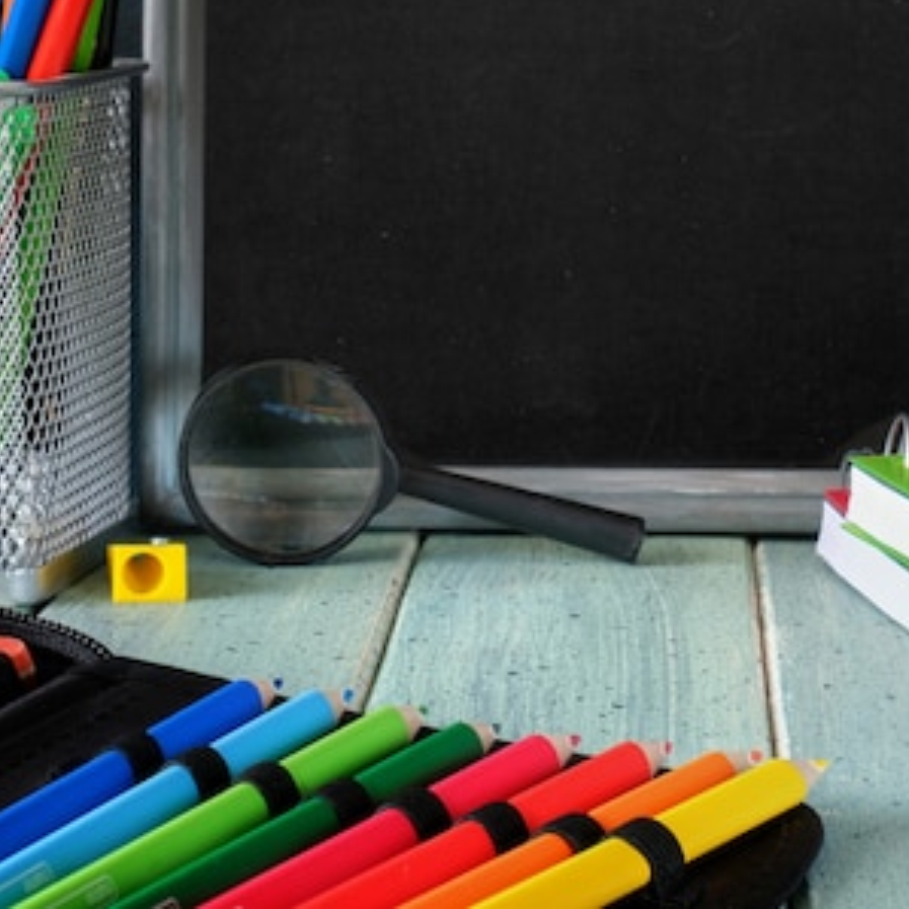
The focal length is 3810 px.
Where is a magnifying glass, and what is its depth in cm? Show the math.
Pixel: (338, 469)
Endpoints: (186, 439), (642, 536)
Apparent size = √((642 - 186)² + (536 - 439)²) = 466 px
Real size ≈ 10.0 cm
Distance from the camera = focal length × real size / apparent size = 3810 × 10.0 / 466 = 81.8 cm
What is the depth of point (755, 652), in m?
0.75
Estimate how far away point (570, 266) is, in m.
0.85
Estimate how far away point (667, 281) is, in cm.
85.1
